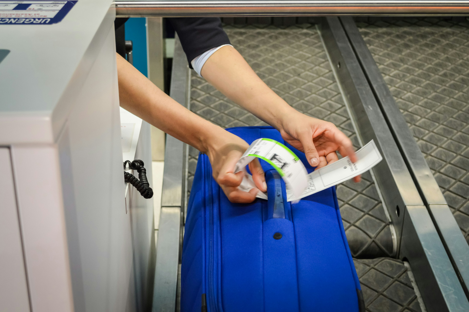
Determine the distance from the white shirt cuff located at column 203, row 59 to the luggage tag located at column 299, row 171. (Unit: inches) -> 16.6 inches
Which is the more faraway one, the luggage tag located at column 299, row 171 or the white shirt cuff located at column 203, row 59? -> the white shirt cuff
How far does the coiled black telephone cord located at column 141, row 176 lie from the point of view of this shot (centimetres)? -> 113.4 centimetres
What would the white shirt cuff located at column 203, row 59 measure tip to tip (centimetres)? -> 9.6 centimetres
